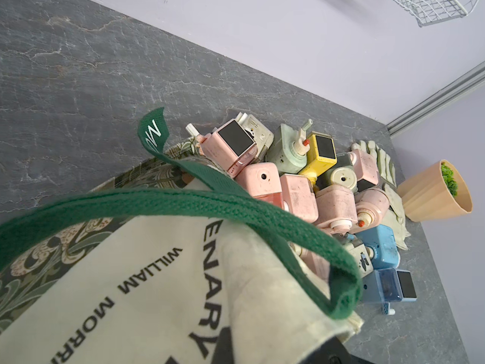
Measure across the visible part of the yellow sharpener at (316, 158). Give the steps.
Physical size ≈ 5.2 cm
Edge pixels: (306, 155), (334, 164)
Apparent size = √((334 − 306)² + (164 − 155)²) = 29 px
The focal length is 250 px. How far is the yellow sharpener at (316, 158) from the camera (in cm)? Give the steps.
Depth = focal length × physical size ÷ apparent size = 250 × 5.2 ÷ 29 = 44.8 cm
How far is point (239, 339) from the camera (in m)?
0.08
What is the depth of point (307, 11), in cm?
49.9
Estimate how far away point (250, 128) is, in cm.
45.0
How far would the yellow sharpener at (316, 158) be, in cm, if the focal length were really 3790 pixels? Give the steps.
Depth = focal length × physical size ÷ apparent size = 3790 × 5.2 ÷ 29 = 679.6 cm
